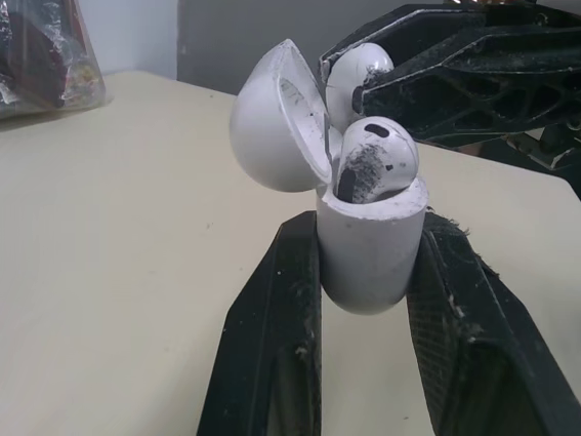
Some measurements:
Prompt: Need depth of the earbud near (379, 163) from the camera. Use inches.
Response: 2.7 in

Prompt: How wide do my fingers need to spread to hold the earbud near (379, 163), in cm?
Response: 1.3 cm

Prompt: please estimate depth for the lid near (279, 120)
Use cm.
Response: 6.4 cm

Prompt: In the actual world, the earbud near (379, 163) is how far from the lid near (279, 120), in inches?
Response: 0.7 in

